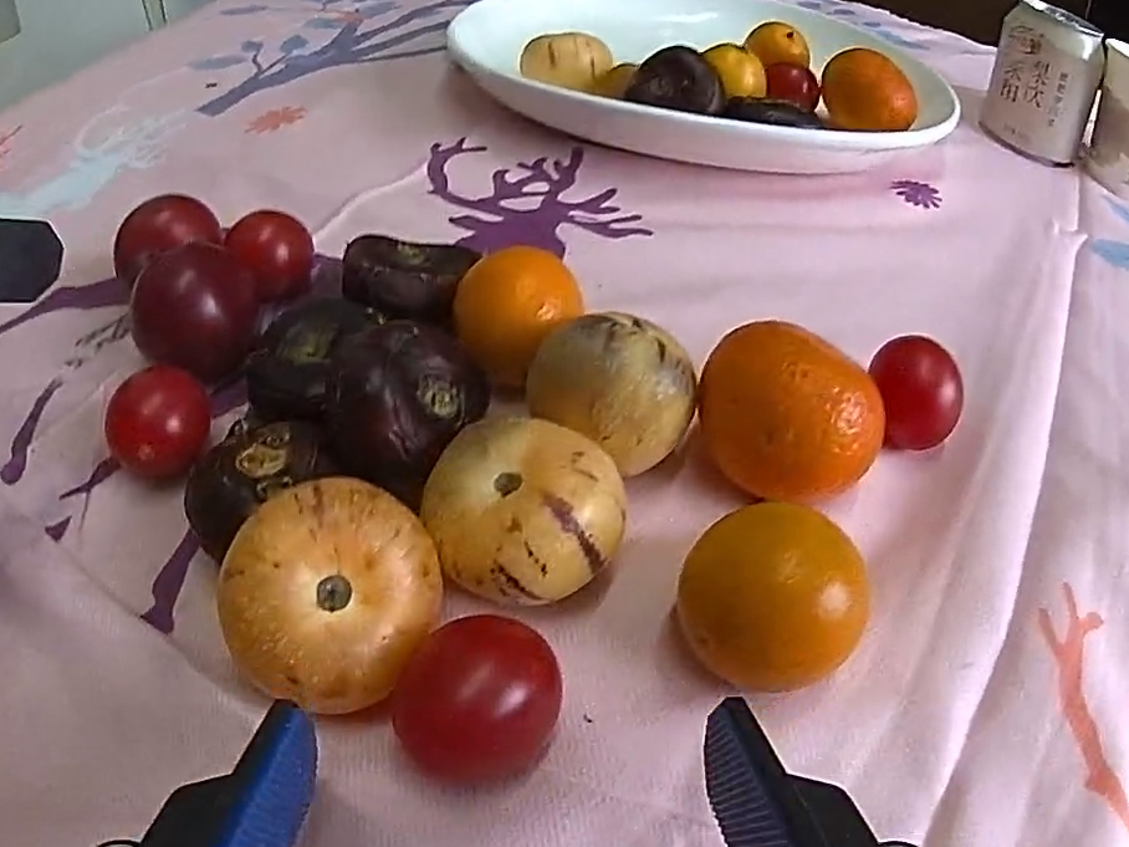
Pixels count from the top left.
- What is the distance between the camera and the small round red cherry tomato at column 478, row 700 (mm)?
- Somewhere near 126 millimeters.
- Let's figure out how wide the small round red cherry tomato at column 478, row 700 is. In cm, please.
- Looks like 3 centimeters.
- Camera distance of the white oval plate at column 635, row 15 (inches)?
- Around 15 inches.
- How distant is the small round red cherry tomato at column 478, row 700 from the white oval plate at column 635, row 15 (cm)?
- It's about 44 centimeters.
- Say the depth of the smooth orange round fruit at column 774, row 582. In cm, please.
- Maybe 13 centimeters.
